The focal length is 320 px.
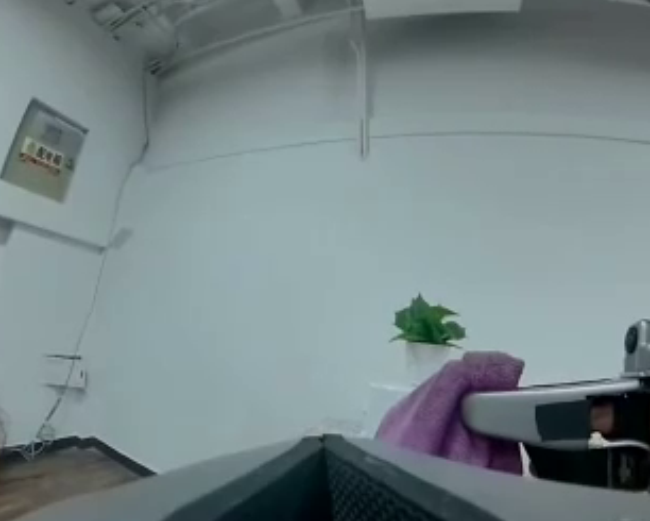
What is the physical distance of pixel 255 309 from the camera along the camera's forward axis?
1.63 m

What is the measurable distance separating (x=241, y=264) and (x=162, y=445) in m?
1.20

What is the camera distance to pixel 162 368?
68.26 inches

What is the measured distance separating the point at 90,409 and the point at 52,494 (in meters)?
0.78

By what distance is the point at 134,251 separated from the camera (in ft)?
6.70

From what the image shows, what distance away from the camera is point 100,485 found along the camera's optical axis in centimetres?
136.5

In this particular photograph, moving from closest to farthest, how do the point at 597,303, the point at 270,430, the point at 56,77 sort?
the point at 597,303 → the point at 270,430 → the point at 56,77

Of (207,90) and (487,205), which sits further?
(207,90)

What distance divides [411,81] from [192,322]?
1.86 m

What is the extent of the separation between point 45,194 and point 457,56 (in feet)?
8.65

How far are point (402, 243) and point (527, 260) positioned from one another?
0.57 meters

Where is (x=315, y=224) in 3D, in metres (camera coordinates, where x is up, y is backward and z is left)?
(0.186, -1.638, 0.048)

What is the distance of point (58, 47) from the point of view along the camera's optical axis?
1547 millimetres

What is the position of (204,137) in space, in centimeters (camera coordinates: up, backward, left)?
(86.2, -207.9, 82.1)

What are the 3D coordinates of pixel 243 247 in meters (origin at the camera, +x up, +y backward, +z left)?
(0.074, -1.745, 0.452)

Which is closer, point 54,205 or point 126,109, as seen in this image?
point 54,205

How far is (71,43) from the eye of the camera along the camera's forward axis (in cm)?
162.2

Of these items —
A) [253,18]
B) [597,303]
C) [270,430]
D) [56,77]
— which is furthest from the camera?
[253,18]

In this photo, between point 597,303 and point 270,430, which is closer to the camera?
point 597,303

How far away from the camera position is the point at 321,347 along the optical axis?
4.820 feet

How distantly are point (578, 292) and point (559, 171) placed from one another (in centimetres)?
57.8

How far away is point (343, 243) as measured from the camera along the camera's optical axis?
61.67 inches

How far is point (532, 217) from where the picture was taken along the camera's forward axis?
4.319 ft
